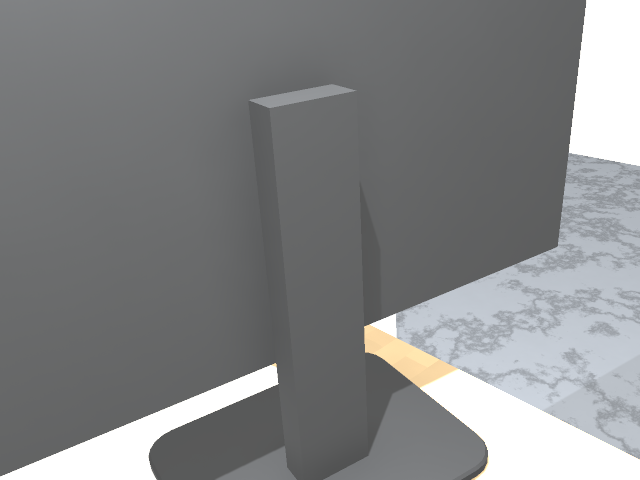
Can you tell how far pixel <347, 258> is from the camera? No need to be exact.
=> Maybe 0.39 m.
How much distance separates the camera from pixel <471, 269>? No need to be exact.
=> Close to 0.50 m.
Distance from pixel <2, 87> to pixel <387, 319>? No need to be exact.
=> Close to 1.61 m.
